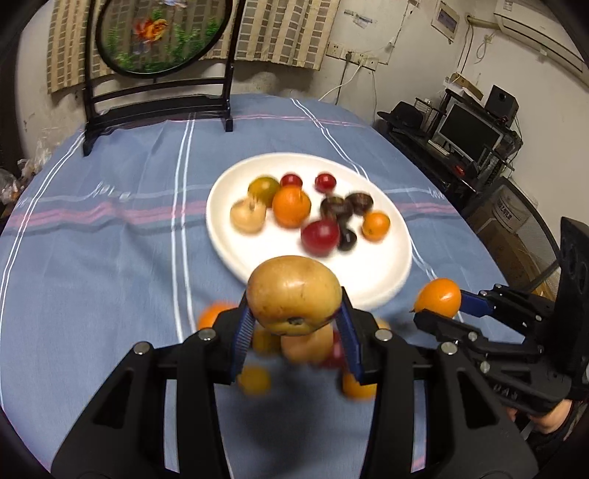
Which is the closer of the two, the tan pear-like fruit at (294, 294) or the white plate at (391, 273)? Reply in plain English.
Of the two, the tan pear-like fruit at (294, 294) and the white plate at (391, 273), the one nearest the camera is the tan pear-like fruit.
Tell me which of pixel (193, 311) and pixel (411, 349) is more distant from the lens. Reply in plain English.
Out of pixel (193, 311) and pixel (411, 349), the one further from the camera is pixel (193, 311).
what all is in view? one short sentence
Assorted fruit, a white plate, a blue striped cloth, a round framed fish picture, black grippers and a monitor in the back.
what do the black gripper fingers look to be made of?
black plastic
Between the monitor at (467, 128) and the blue striped cloth at (110, 258), which is nearer the lens? Reply in plain English.
Looking at the blue striped cloth at (110, 258) and the monitor at (467, 128), the camera sits closer to the blue striped cloth.
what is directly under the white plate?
the blue striped cloth
From the camera, how far is pixel (390, 217)? Reply in plain English.
Along the camera's viewing axis, pixel (390, 217) is 30.5 centimetres out.
